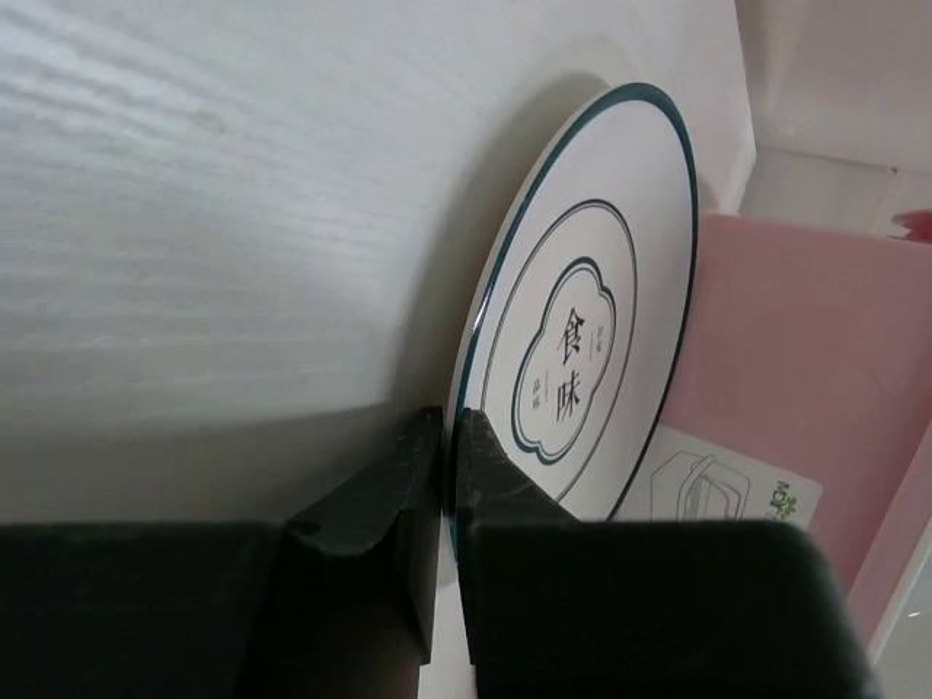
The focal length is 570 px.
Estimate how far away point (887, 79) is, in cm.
39.7
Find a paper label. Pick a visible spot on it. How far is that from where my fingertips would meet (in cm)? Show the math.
Where the fingertips would meet: pixel (447, 419), depth ≈ 14.9 cm
Paper label: pixel (690, 479), depth ≈ 27.5 cm
Ahead = object depth − fingertip depth = 27.5 − 14.9 = 12.6 cm
Right of the fingertips ≈ 11.3 cm
Down from the fingertips ≈ 4.3 cm
Distance = √(ahead² + right² + down²) = √(12.6² + 11.3² + 4.3²) = 17.5 cm
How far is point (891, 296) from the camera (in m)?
0.227
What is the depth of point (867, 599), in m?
0.231
